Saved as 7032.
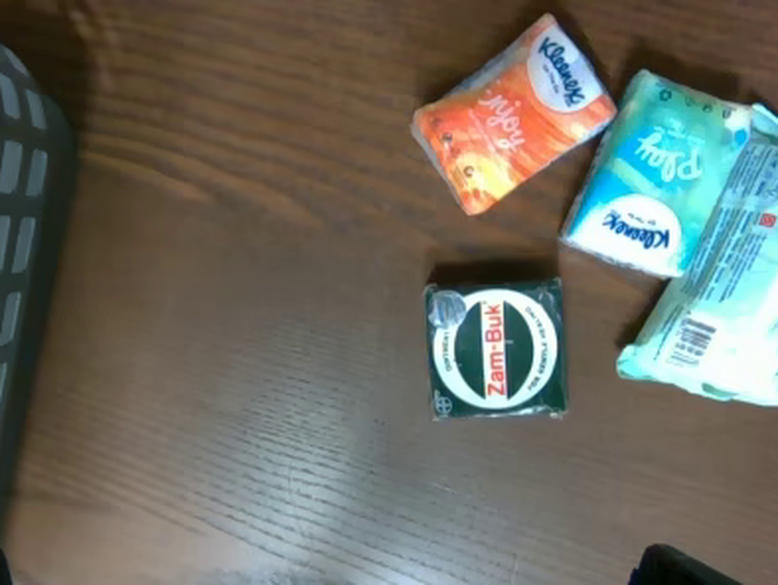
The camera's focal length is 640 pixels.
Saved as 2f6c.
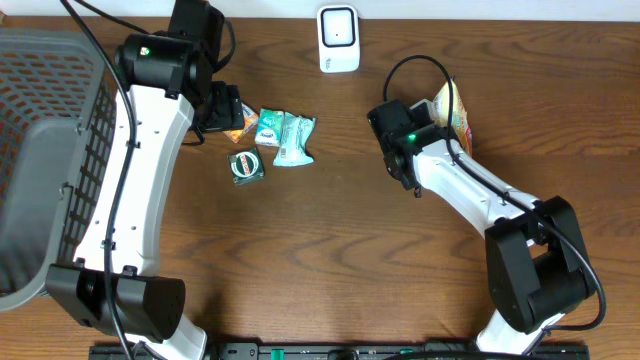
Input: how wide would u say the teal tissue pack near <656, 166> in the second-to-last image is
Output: About 5.2 centimeters.
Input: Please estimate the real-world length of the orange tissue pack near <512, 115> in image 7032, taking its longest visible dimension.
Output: It's 7.5 centimeters long.
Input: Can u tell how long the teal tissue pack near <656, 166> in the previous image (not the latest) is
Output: It measures roughly 7.5 centimeters.
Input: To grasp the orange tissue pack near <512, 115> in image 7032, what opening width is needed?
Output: Somewhere near 5.0 centimeters.
